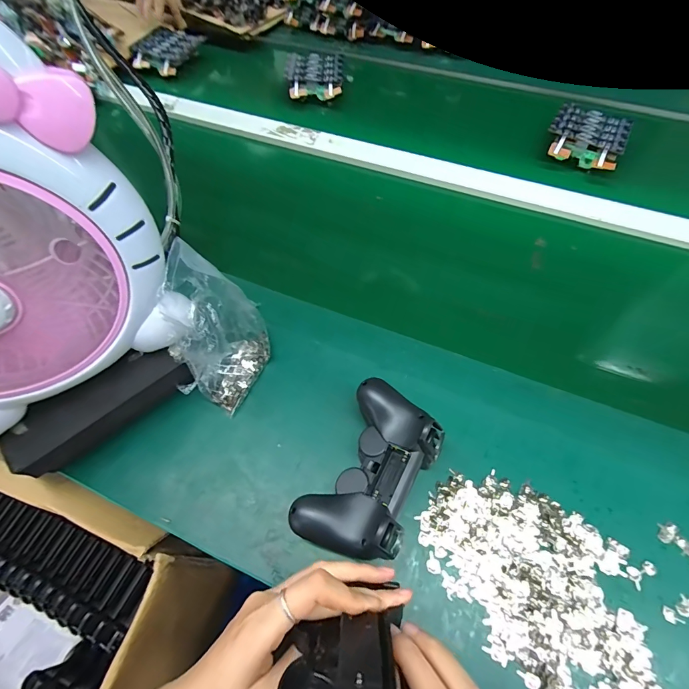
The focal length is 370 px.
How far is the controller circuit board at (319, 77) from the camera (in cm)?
75.8
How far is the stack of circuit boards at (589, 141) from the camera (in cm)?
63.5
